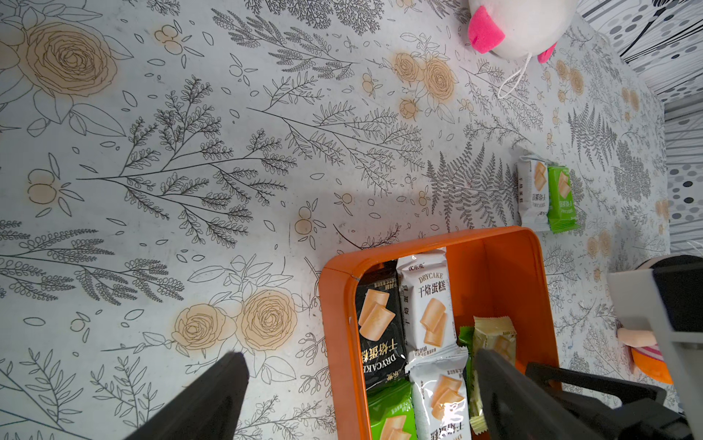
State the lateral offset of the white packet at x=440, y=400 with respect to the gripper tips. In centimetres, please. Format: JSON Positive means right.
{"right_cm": 6}
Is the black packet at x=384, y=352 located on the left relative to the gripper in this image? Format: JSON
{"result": false}
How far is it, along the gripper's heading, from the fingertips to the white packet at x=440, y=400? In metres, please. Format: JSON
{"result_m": 0.05}
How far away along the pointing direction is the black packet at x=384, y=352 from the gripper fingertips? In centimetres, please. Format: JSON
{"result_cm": 5}
